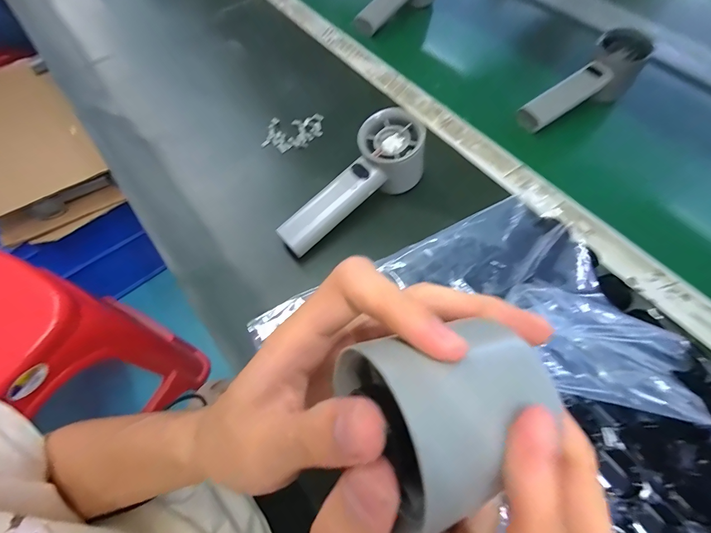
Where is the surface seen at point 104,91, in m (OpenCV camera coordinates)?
(-0.311, -0.217, 0.431)

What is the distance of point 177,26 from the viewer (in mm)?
465

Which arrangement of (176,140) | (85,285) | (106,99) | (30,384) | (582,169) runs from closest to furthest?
(176,140)
(106,99)
(582,169)
(30,384)
(85,285)

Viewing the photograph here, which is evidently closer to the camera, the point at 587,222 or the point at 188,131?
the point at 587,222

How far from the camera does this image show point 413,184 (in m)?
0.34

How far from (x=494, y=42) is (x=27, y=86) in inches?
49.69

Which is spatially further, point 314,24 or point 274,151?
point 314,24

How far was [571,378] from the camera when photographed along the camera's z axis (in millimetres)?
196

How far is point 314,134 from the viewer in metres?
0.39

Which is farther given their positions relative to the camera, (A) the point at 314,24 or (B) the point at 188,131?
(A) the point at 314,24

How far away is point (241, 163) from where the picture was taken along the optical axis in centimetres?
38.2

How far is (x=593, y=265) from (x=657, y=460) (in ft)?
0.47

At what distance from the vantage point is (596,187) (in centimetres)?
46.7

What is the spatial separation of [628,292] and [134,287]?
1.20 metres

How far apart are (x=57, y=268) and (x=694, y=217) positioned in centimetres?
122.7

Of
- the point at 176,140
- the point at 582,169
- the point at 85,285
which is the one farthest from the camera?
the point at 85,285

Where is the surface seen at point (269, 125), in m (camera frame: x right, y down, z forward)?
(-0.097, -0.160, 0.394)

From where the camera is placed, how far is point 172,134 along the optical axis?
0.39 meters

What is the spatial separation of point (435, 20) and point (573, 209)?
0.78 m

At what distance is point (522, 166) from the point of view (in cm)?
36.3

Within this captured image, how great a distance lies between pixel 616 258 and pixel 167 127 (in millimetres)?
474

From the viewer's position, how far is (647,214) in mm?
434

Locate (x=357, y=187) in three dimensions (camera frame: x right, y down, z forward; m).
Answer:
(0.002, -0.071, 0.313)
